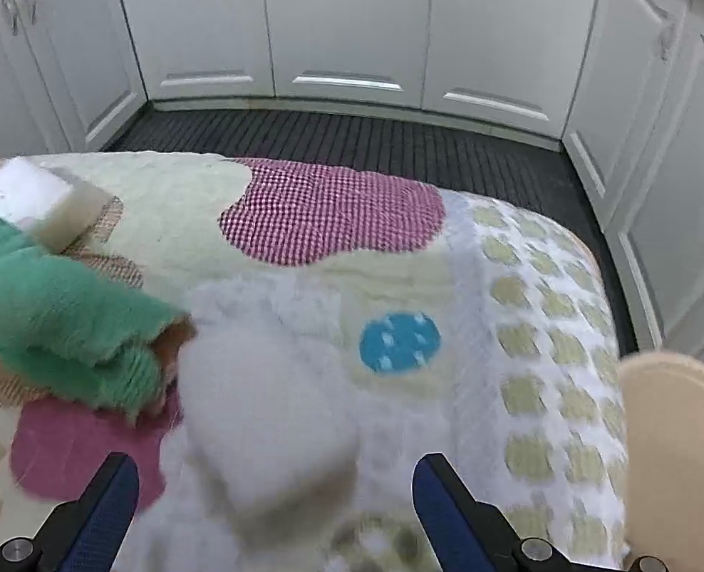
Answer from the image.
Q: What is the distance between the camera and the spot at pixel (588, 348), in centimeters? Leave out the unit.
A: 17.4
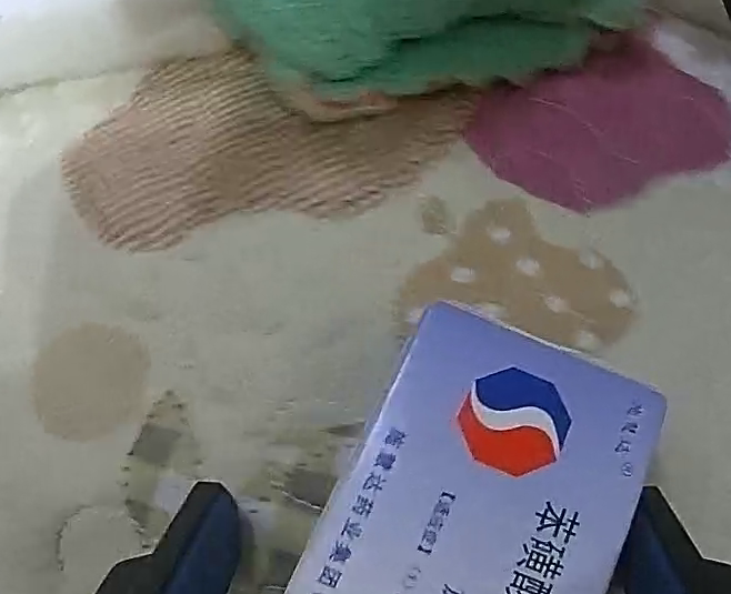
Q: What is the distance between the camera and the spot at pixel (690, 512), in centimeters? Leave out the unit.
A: 11.2
